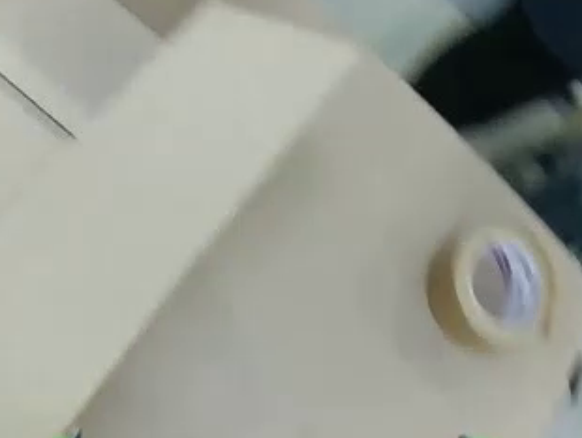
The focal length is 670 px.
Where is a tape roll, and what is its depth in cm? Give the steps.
Location: (489, 277)
Opposite edges: (488, 230), (488, 350)
Span in the image = 350 - 230 = 120 px
Actual span: about 10.5 cm
Depth = focal length * actual span / span in the image = 670 * 10.5 / 120 = 58.6 cm
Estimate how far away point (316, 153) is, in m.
0.585
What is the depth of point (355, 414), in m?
0.550
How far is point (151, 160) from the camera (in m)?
0.415
